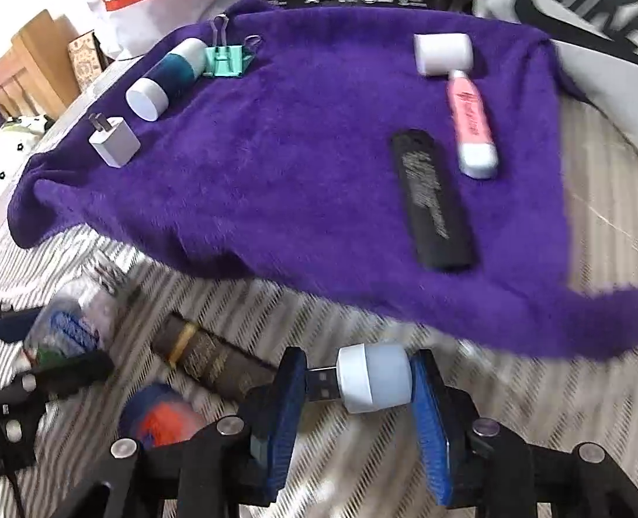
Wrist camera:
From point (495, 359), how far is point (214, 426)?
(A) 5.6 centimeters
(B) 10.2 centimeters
(B)
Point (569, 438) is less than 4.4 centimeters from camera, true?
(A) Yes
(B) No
(B)
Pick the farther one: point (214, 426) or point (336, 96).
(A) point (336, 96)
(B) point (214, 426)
(A)
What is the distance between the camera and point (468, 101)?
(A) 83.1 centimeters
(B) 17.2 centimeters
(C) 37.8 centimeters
(B)
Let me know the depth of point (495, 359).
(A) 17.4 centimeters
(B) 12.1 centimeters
(B)
